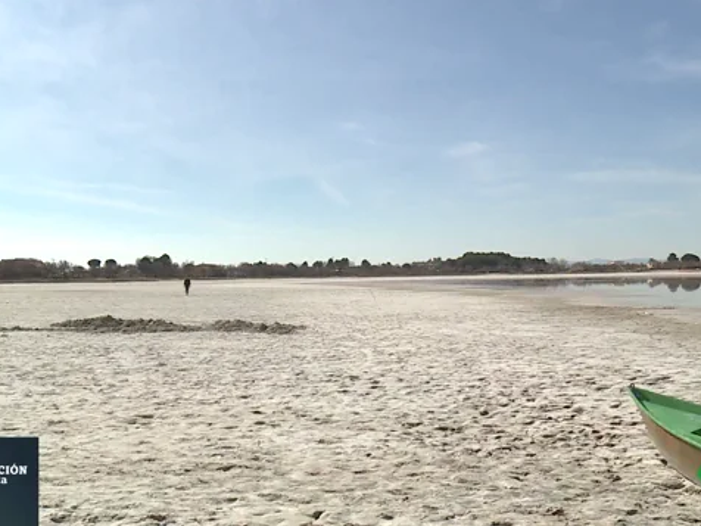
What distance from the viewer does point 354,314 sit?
29.5 m

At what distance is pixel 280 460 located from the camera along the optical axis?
23.3 feet

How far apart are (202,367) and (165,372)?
36.5 inches

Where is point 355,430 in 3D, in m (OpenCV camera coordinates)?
(0.08, 2.58, 8.38)

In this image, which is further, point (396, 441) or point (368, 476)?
point (396, 441)

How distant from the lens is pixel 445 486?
20.2 ft

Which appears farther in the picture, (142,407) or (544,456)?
(142,407)

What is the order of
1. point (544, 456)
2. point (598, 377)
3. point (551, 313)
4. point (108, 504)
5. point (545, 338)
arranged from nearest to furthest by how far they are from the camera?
point (108, 504)
point (544, 456)
point (598, 377)
point (545, 338)
point (551, 313)

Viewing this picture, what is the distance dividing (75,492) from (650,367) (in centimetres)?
1242

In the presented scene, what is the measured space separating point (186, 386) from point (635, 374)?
9931mm

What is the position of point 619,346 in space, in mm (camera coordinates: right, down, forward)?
(8163, 2557, 16480)

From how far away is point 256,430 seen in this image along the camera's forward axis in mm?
8441

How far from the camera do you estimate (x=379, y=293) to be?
53.7 meters

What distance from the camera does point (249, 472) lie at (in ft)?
21.9

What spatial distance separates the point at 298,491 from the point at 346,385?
222 inches

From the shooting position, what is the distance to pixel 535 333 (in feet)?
65.8

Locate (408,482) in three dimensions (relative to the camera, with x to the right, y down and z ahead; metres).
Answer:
(0.67, 2.53, 6.30)

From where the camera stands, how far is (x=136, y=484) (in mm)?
6285

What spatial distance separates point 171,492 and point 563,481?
4.41 meters

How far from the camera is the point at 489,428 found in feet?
27.5

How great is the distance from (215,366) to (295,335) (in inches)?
250

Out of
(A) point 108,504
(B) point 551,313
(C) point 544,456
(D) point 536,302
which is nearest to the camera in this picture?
(A) point 108,504

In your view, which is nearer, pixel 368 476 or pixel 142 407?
pixel 368 476
